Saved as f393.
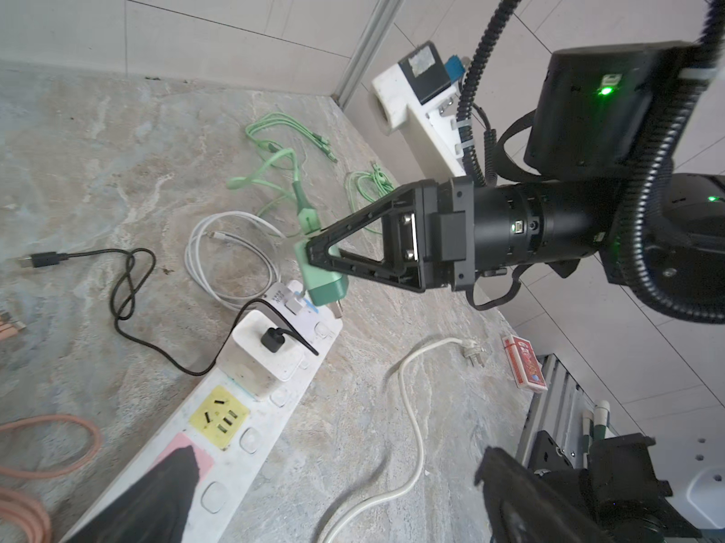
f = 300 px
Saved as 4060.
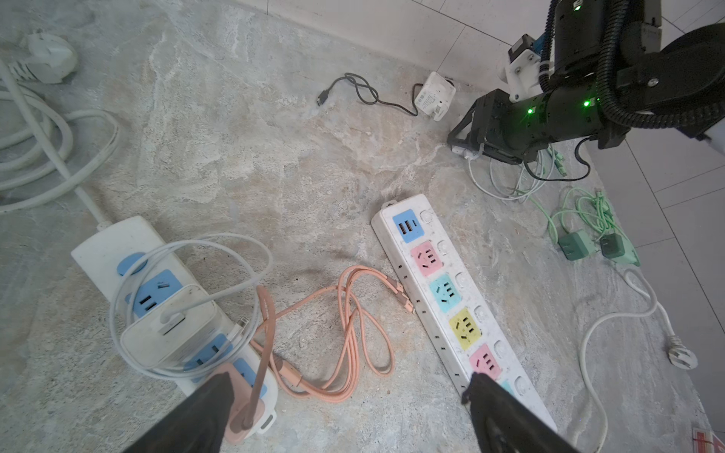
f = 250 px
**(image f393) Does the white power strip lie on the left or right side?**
Left

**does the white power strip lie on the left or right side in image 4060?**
Right

